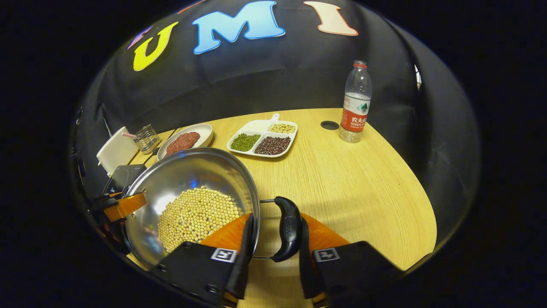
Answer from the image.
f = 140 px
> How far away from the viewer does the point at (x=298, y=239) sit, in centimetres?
Around 9.2 cm.
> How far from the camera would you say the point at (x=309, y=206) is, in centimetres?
Around 19.7 cm.
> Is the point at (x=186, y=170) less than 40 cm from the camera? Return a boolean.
True
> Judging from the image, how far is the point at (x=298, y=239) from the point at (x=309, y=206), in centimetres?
Around 11.2 cm.
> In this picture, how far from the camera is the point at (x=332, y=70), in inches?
Around 15.5 in.
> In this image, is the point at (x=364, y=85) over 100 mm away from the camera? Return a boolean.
True
